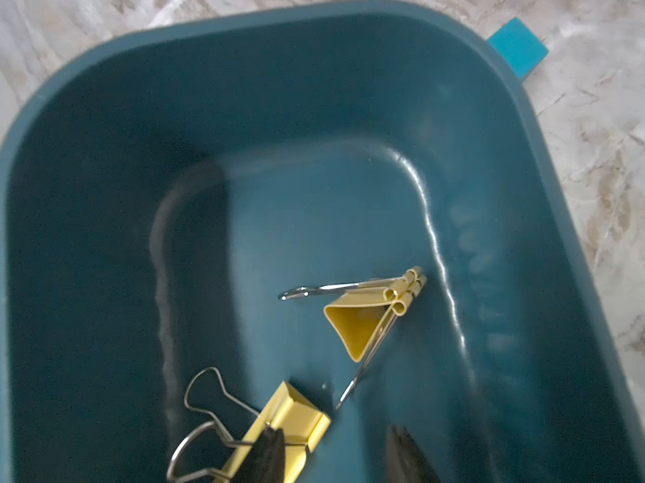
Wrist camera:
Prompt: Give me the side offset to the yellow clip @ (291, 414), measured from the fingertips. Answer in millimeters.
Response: Just about 19 mm to the left.

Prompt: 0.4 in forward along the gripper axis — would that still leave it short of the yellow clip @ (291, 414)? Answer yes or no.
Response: yes

